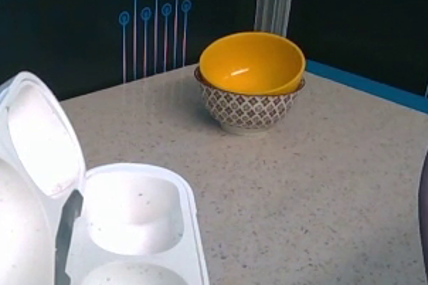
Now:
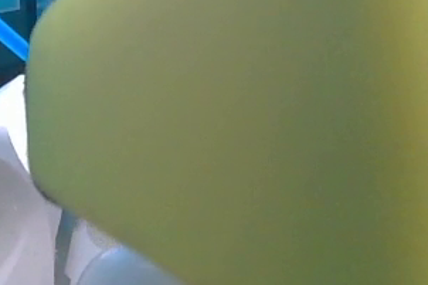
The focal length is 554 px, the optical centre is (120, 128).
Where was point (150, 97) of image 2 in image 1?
out of view
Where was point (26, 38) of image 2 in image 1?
out of view
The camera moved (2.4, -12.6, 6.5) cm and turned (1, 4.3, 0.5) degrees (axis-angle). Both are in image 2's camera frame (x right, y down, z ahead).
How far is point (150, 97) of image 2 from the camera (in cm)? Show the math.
Same point in image 1: out of view, so can't triangulate
Estimated depth: about 3.8 cm
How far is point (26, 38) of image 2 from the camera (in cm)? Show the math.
Same point in image 1: out of view, so can't triangulate
Estimated depth: about 58.3 cm
